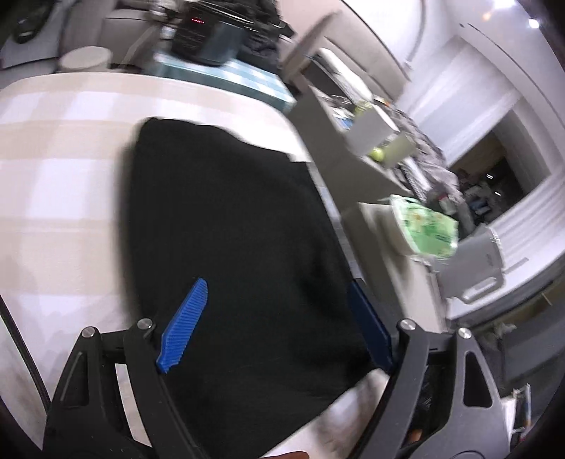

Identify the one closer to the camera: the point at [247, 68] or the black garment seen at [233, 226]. black garment seen at [233, 226]
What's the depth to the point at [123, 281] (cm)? 18.1
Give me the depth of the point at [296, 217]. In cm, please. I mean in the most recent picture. 31.9
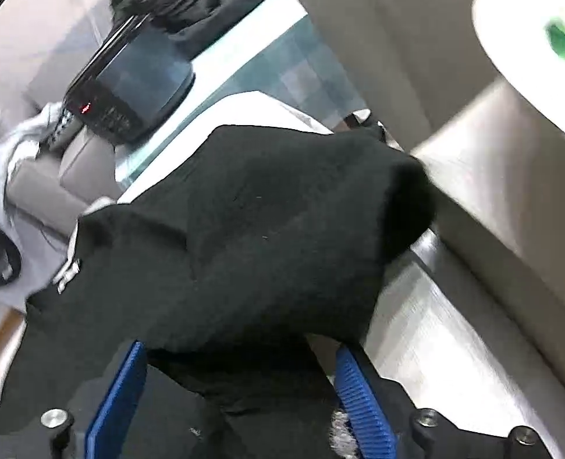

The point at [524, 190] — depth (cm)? 10.3
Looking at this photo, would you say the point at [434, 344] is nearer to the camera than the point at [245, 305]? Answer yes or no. no
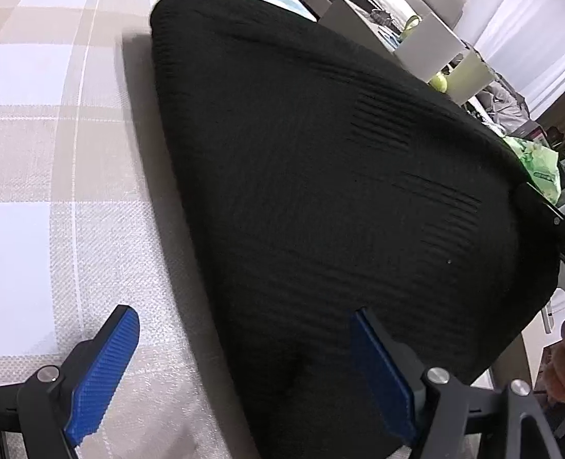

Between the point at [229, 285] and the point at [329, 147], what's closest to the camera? point at [229, 285]
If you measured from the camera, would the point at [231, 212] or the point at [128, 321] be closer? point at [128, 321]
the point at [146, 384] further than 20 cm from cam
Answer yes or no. no
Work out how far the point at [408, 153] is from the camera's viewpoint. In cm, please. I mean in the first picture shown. 71.2
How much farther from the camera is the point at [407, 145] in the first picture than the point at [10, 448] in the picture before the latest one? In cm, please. 64.4
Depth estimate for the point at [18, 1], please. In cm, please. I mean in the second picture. 160.2
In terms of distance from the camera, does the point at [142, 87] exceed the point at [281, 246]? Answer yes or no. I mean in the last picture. yes
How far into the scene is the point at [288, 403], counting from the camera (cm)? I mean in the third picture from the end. 19.0
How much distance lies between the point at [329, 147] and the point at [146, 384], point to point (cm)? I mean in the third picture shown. 18.4
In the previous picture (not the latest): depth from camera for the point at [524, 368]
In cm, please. 12.0
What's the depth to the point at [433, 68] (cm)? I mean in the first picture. 246.5
